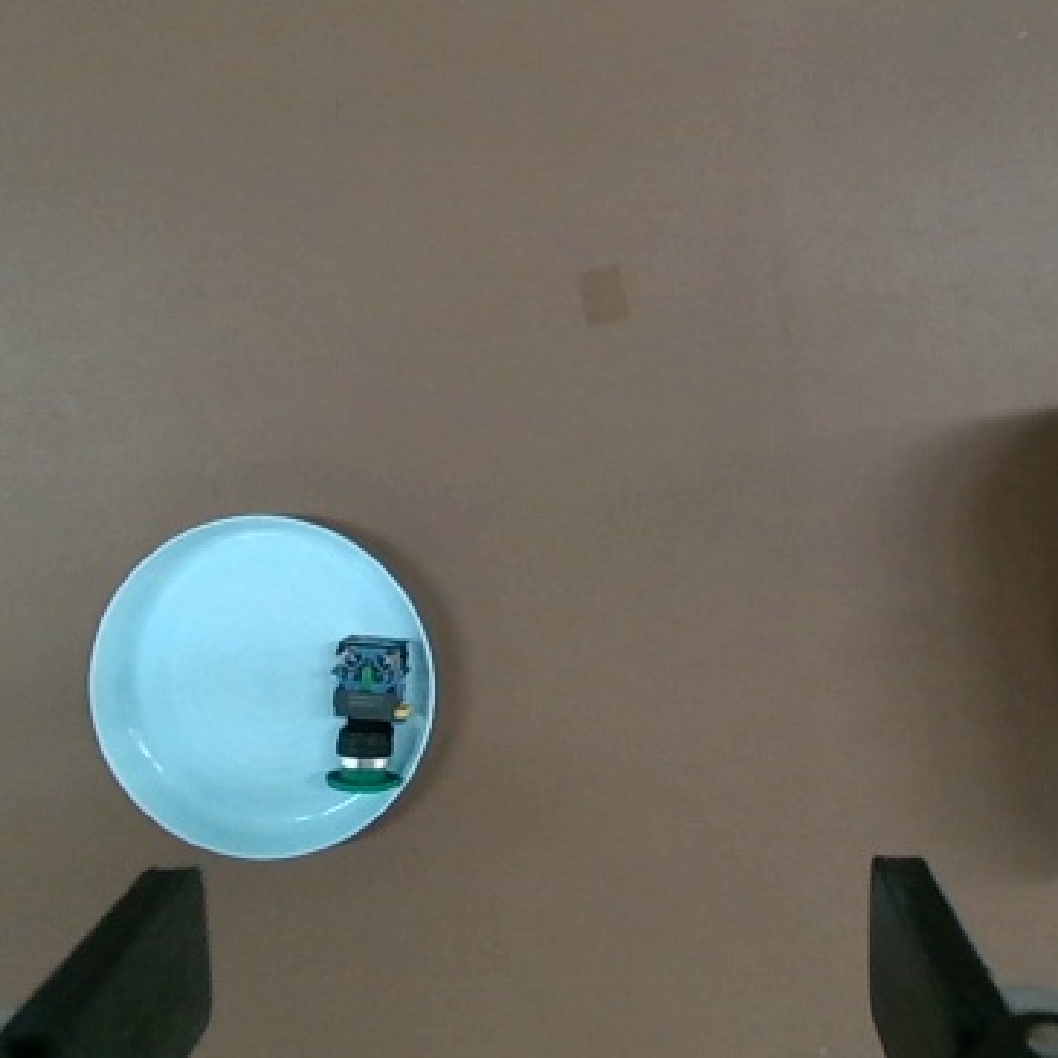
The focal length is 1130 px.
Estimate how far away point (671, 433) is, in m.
0.604
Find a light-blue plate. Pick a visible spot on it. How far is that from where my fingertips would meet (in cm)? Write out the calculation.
Where the fingertips would meet: pixel (544, 880), depth ≈ 16.4 cm
Light-blue plate: pixel (198, 708), depth ≈ 60.8 cm
Forward = object depth - fingertip depth = 60.8 - 16.4 = 44.4 cm
Right of the fingertips ≈ -21.6 cm
Down from the fingertips ≈ 7.5 cm
Straight-line distance = √(forward² + right² + down²) = √(44.4² + (-21.6)² + 7.5²) = 49.9 cm
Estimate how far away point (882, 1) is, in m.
0.596
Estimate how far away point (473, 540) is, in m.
0.607
